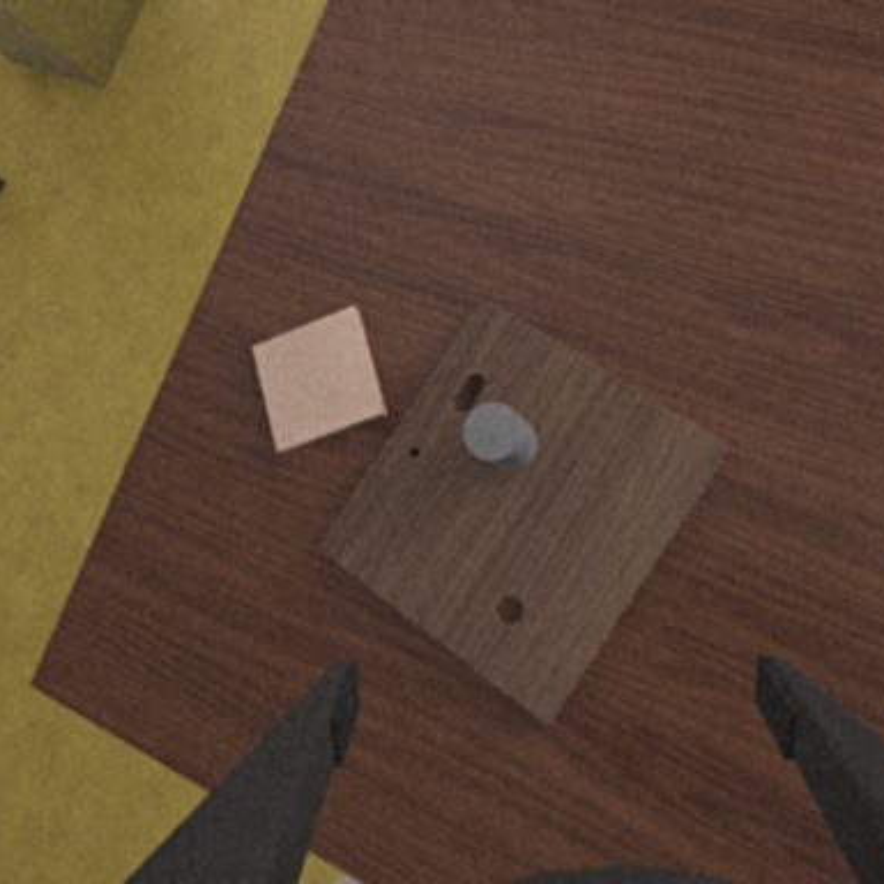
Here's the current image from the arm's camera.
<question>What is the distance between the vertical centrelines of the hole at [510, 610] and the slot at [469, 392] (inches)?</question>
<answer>3.5 inches</answer>
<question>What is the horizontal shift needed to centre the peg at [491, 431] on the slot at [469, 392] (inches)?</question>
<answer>1.1 inches</answer>
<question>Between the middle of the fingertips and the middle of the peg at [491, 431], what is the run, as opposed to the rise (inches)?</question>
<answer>3.4 inches</answer>
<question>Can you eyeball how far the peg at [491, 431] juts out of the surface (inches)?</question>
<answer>1.2 inches</answer>
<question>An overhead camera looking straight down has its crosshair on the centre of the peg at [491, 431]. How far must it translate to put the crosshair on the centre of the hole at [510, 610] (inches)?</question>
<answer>2.6 inches</answer>
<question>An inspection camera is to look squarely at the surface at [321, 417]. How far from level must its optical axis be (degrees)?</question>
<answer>90°</answer>
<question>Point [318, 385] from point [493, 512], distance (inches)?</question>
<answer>3.9 inches</answer>
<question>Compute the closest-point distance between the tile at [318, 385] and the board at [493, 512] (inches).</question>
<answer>0.4 inches</answer>
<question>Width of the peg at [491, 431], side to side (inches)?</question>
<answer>0.9 inches</answer>
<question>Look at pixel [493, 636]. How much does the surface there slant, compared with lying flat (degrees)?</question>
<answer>1°</answer>
